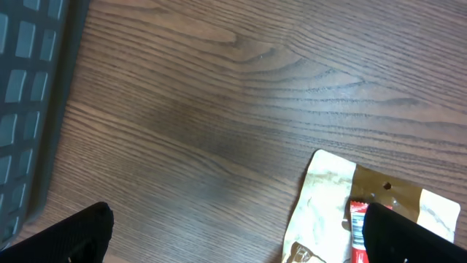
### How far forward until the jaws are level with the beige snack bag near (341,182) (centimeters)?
12.4 cm.

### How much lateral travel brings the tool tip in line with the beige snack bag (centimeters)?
10.9 cm right.

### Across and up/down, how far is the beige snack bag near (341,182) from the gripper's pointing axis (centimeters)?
10.9 cm right, then 8.0 cm down.

